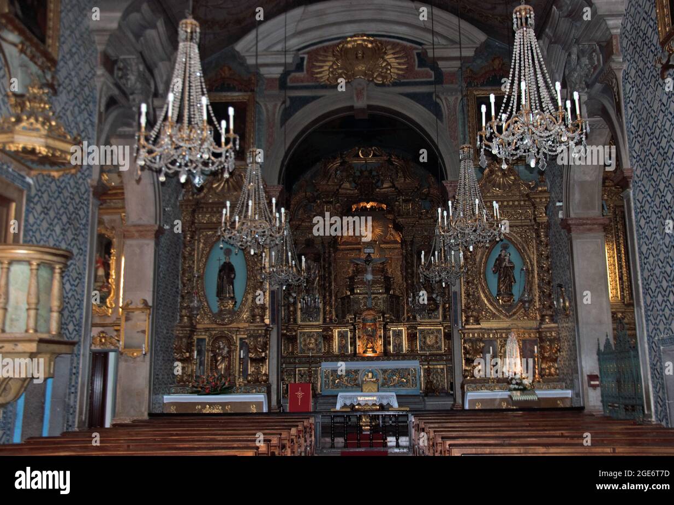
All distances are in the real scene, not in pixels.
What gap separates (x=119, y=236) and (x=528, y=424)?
11.2m

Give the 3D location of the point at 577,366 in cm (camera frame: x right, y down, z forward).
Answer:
(438, 207, 1217)

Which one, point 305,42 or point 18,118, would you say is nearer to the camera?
point 18,118

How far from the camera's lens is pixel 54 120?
7298mm

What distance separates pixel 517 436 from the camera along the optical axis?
5.74 meters

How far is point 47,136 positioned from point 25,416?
314 centimetres

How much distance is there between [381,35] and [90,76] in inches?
291

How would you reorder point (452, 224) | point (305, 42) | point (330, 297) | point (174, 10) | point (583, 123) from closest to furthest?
point (583, 123) < point (452, 224) < point (174, 10) < point (305, 42) < point (330, 297)

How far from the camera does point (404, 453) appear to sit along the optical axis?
1099 cm

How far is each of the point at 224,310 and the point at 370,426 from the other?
4245 mm

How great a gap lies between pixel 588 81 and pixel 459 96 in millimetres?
4216

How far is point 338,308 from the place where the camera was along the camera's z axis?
62.2 feet

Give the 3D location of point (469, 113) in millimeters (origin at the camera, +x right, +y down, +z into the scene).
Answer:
(2811, -2956, 14236)

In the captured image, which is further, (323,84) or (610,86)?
(323,84)

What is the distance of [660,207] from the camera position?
841cm

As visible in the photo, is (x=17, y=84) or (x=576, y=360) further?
(x=576, y=360)

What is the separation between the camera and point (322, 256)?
19.3m

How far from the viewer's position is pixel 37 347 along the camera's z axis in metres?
6.05

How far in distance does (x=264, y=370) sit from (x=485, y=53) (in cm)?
833

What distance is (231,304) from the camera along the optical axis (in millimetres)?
14229

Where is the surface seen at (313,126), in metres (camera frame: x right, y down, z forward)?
(-0.53, -2.85, 15.12)

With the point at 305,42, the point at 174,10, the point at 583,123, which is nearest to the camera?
the point at 583,123

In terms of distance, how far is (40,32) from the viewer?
25.9 ft
